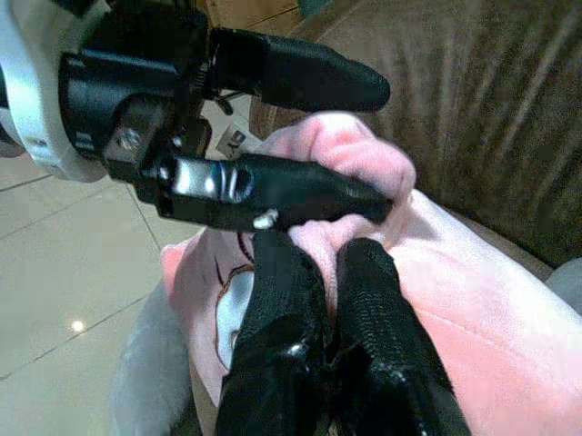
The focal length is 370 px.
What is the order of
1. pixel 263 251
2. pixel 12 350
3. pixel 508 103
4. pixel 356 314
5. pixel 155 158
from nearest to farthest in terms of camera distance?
pixel 356 314
pixel 263 251
pixel 155 158
pixel 508 103
pixel 12 350

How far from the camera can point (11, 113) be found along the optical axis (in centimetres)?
10.7

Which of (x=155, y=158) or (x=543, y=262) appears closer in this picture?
(x=155, y=158)

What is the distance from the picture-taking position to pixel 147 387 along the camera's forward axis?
51.0cm

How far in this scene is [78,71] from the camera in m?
0.107

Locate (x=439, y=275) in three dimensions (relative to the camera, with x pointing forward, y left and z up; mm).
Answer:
(118, -47, -19)

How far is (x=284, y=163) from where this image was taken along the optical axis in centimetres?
10.3

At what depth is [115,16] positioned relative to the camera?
115mm

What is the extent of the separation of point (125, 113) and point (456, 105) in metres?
0.518

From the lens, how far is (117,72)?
10.7cm

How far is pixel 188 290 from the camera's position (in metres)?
0.185

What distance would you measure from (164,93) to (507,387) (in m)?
0.132

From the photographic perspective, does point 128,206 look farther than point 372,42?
Yes

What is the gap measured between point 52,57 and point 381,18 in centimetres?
50.7

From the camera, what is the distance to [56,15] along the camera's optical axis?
0.326ft

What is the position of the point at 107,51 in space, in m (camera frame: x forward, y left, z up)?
(0.105, 0.053, 0.047)

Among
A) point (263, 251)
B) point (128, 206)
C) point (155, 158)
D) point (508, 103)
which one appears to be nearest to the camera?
point (263, 251)

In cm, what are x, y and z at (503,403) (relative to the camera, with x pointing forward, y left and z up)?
(10.3, -5.9, -5.3)

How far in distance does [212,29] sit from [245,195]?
0.079 metres

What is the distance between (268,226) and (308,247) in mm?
22

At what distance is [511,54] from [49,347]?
117.9 centimetres

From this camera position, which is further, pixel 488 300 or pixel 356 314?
pixel 488 300

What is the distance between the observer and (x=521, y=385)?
0.105 meters
